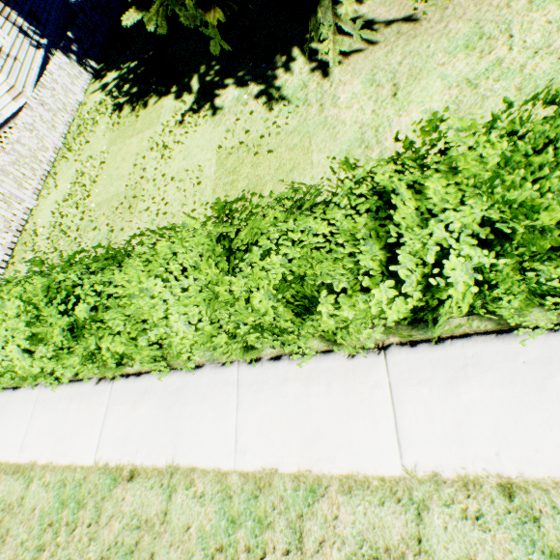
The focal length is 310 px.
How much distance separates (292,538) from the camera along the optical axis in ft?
9.65

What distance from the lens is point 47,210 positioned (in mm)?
8596

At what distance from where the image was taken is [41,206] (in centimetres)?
891

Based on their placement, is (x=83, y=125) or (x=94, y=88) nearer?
(x=83, y=125)

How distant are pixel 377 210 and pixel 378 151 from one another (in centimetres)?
228

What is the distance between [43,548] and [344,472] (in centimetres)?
413

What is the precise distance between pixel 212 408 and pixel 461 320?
2.98 m

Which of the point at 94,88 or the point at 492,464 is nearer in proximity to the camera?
the point at 492,464

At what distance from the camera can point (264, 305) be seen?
6.99ft

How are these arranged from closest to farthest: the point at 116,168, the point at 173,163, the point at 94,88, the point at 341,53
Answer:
the point at 341,53 → the point at 173,163 → the point at 116,168 → the point at 94,88

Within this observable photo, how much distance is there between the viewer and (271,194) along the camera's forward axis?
284cm

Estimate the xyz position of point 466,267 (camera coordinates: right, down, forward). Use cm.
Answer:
(110, -7, 184)

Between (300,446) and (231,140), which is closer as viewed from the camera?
(300,446)

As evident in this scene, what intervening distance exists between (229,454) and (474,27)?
701 centimetres

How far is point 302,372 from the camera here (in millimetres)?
3558

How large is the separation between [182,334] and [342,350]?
178 cm

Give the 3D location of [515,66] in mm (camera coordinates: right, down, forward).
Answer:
(3182, -2903, 4173)

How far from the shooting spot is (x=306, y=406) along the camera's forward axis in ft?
11.1

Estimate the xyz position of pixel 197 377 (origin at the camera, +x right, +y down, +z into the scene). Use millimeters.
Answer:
(-1103, 1287, 4124)

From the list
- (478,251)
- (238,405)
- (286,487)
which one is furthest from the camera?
(238,405)

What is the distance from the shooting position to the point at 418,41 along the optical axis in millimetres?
5161

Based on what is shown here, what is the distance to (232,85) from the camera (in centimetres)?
717

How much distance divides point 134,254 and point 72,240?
5474mm
